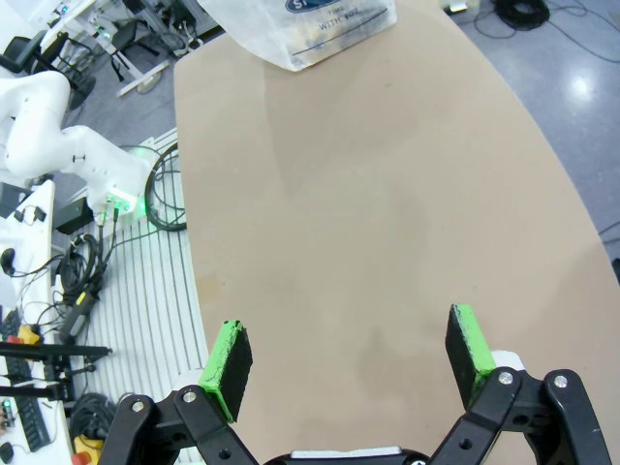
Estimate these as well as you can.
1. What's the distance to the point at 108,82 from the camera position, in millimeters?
1374mm.
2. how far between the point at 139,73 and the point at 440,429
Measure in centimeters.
155.5cm.
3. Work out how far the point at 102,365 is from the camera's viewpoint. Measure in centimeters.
70.6cm.
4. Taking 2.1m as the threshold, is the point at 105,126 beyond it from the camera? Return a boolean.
False
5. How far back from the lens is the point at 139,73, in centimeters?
124.0cm.
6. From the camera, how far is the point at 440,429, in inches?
13.2in.
